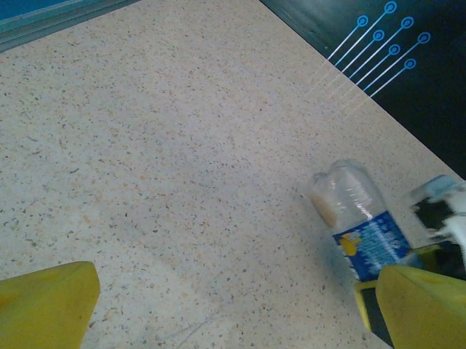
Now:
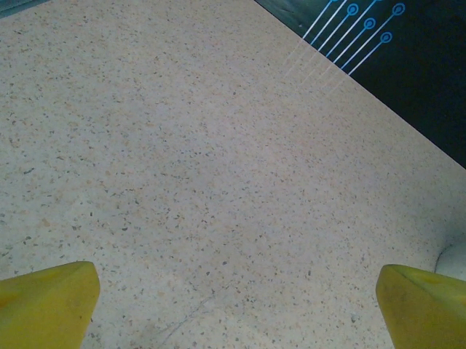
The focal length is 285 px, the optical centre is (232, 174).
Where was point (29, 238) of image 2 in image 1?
[72, 232]
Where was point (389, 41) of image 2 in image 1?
[413, 67]
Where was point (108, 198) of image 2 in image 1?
[142, 201]
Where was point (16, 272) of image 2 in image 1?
[59, 262]
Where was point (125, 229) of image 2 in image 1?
[155, 231]
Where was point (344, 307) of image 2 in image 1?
[355, 324]
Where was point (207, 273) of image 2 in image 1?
[228, 278]
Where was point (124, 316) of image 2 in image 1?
[150, 312]
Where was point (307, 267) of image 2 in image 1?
[322, 282]
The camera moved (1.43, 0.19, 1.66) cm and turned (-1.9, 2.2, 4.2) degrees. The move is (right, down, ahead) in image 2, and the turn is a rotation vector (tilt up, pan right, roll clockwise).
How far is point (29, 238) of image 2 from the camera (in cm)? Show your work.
Same point in image 1: (72, 232)
Lens distortion: small
With the camera's turn undone = (72, 232) rotated by (1.9, -2.2, -4.2) degrees = (63, 236)
Disparity in x = 63 - 29 = 34 px
Pixels from centre = 63 - 232 = -169 px
Depth = (focal length × move right - pixels from centre × move ahead) / disparity = (285 × 1.43 - (-169) × 1.66) / 34 = (407.55 - (-280.54)) / 34 = 688.09 / 34 = 20.2 cm
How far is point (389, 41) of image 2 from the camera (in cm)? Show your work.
Same point in image 1: (413, 67)
Lens distortion: small
With the camera's turn undone = (413, 67) rotated by (1.9, -2.2, -4.2) degrees = (392, 46)
Disparity in y = 46 - 41 = 5 px, too small to triangulate
Depth by eye ≈ 47.2 cm
